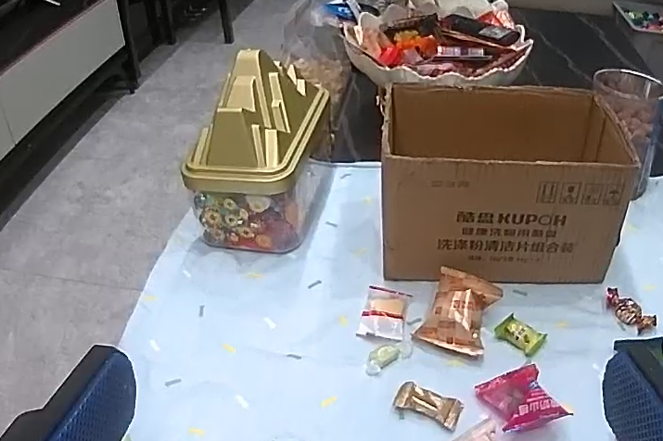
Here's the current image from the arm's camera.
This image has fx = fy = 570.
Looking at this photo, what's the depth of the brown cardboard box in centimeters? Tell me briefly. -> The depth is 48.8 cm.
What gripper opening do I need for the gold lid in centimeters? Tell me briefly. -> About 10.6 cm.
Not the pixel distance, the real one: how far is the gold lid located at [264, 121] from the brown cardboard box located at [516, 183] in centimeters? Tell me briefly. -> About 26.6 cm apart.
